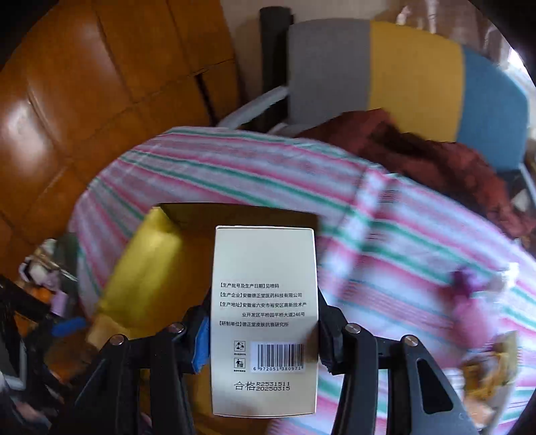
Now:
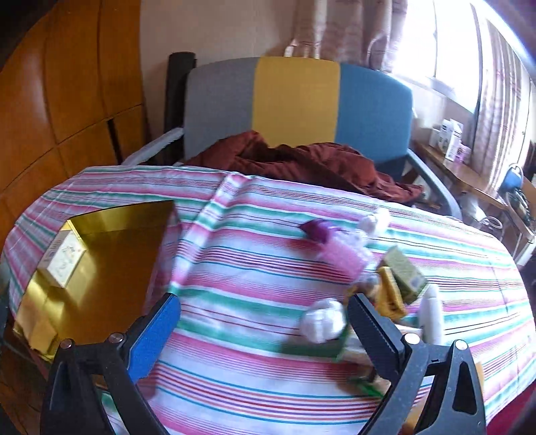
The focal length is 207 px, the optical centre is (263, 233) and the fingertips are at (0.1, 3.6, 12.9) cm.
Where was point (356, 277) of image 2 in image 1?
[478, 346]
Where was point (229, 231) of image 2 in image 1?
[378, 263]
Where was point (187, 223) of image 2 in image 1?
[325, 239]
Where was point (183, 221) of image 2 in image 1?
[319, 233]
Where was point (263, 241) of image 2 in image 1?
[411, 284]
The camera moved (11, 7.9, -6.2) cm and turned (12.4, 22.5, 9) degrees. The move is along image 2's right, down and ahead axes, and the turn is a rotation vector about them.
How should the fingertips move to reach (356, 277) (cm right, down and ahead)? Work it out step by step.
Match in image 1: (478, 346)
Lens distortion: too large to triangulate
Depth ~ 25.5 cm
Right of the camera ~ 12.7 cm
Down from the camera ~ 5.9 cm
Offset = (right, down, depth) - fingertips = (12.7, 5.9, 25.5) - (0.1, 3.6, 12.9) = (12.6, 2.3, 12.6) cm
If I closed now, would that point be between the fingertips? no
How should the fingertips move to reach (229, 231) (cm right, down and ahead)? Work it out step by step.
Match in image 1: (378, 263)
Lens distortion: too large to triangulate
Depth ~ 32.6 cm
Right of the camera = (x - centre x) * depth / focal length = (229 - 263) * 32.6 / 207 = -5.4 cm
Down from the camera = (y - centre y) * depth / focal length = (231 - 233) * 32.6 / 207 = -0.3 cm
Offset = (right, down, depth) - fingertips = (-5.4, -0.3, 32.6) - (0.1, 3.6, 12.9) = (-5.5, -3.9, 19.7) cm
If I closed now, would that point be between the fingertips? no
